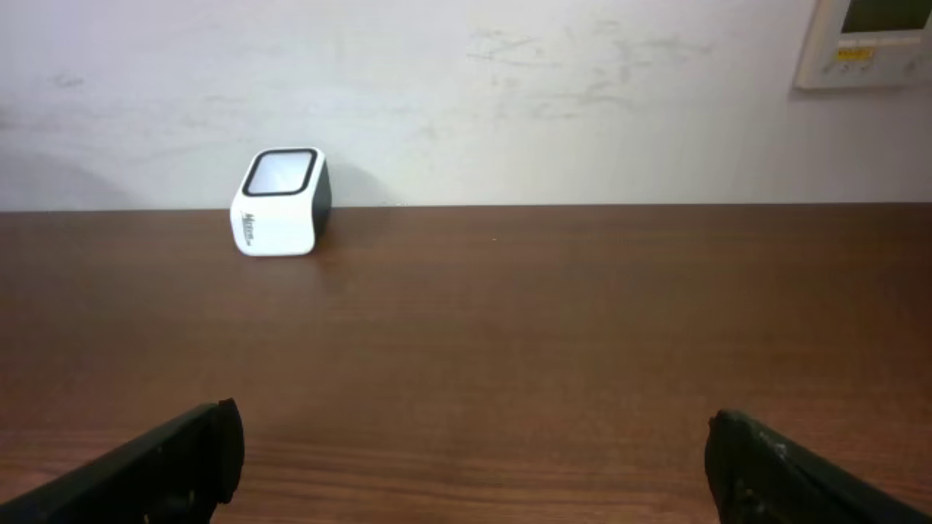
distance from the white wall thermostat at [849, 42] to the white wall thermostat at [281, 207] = 641mm.
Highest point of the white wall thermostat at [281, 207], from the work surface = 86mm.
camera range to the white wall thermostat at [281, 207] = 501mm.
